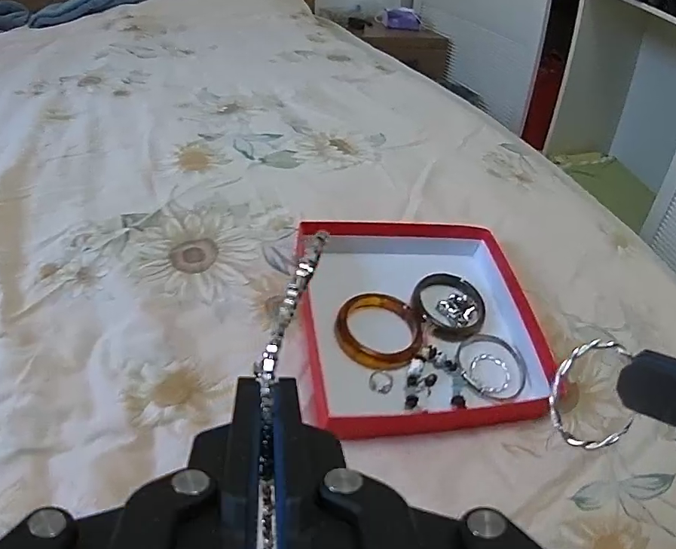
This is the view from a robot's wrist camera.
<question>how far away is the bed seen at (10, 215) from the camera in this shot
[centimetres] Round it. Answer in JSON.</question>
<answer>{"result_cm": 45}</answer>
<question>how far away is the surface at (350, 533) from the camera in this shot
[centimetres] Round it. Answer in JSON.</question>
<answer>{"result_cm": 7}</answer>
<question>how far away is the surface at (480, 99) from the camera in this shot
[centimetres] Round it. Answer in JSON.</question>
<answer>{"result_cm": 172}</answer>
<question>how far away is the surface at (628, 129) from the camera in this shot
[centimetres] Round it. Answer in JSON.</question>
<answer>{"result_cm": 163}</answer>
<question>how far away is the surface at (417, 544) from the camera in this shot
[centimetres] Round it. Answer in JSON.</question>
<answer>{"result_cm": 6}</answer>
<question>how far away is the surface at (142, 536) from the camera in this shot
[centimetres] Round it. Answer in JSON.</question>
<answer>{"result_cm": 6}</answer>
